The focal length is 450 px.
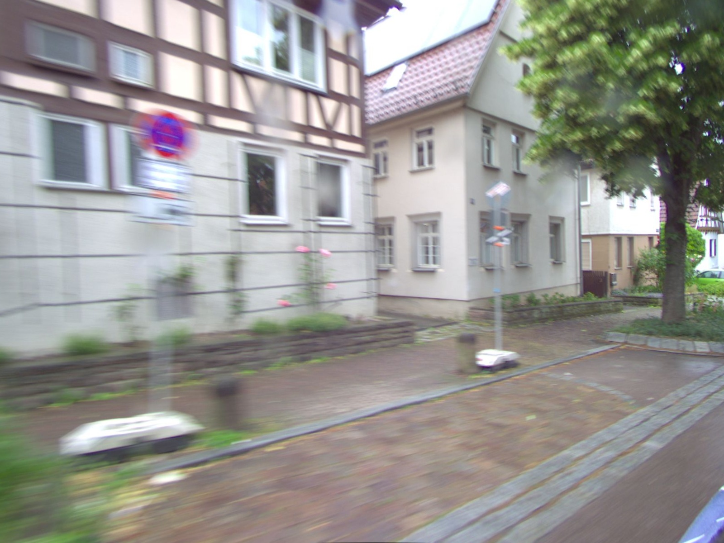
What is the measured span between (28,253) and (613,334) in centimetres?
965

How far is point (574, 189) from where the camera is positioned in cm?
1538

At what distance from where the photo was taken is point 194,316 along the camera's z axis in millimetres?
6494

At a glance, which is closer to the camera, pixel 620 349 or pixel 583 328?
pixel 620 349

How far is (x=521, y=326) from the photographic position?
10.4m

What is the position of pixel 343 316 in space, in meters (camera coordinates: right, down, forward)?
(-0.30, 0.71, 7.43)

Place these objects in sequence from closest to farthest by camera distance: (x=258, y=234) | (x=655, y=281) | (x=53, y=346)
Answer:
(x=53, y=346)
(x=258, y=234)
(x=655, y=281)

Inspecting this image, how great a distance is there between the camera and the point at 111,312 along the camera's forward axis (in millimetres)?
5740

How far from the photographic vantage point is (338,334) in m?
7.08

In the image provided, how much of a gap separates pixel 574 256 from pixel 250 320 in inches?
486

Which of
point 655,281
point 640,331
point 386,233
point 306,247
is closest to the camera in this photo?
point 306,247

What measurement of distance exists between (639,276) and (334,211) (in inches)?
674

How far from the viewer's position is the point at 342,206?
8.85 meters

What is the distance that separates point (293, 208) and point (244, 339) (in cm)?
229

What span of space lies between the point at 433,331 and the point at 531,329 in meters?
2.25

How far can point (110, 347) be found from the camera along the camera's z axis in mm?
5393

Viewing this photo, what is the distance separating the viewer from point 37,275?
206 inches

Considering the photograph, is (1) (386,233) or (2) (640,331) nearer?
(2) (640,331)

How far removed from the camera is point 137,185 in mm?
6083

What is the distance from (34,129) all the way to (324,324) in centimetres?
428

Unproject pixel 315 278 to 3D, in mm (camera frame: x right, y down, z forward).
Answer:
(-820, 119, 8024)

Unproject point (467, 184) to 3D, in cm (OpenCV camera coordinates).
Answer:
(260, -206, 1100)

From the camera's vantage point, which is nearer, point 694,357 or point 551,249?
point 694,357
